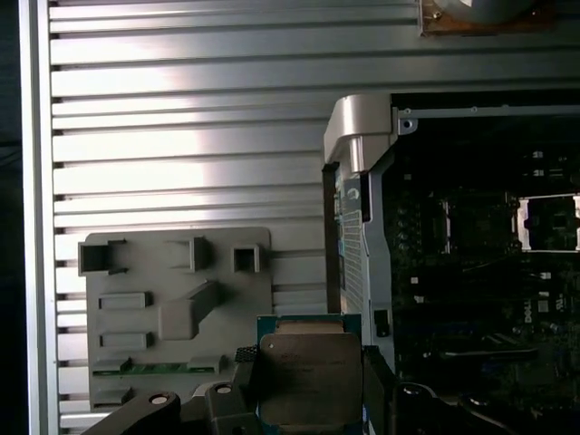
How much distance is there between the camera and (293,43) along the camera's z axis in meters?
0.438

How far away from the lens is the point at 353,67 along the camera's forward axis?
0.437 meters

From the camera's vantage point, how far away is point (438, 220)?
409 mm

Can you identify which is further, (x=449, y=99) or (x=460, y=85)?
(x=460, y=85)

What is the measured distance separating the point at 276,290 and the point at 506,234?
0.892 ft

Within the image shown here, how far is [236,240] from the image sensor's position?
0.425 metres

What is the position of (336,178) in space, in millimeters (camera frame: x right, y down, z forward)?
(55, -48, 406)

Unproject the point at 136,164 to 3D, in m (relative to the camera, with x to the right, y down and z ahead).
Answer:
(-0.184, -0.069, 0.434)

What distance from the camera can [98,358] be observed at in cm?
41.7

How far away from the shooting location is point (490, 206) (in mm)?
409

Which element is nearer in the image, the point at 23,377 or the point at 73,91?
the point at 73,91

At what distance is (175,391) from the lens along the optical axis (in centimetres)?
41.5

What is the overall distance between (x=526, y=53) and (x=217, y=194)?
415 mm

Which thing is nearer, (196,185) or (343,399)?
(343,399)

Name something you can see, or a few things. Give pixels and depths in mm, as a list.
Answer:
- cpu (308, 377): 149 mm
- case (362, 217): 277 mm
- socket (547, 222): 411 mm

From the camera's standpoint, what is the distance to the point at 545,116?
0.273 m

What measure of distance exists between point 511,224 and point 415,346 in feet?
0.580
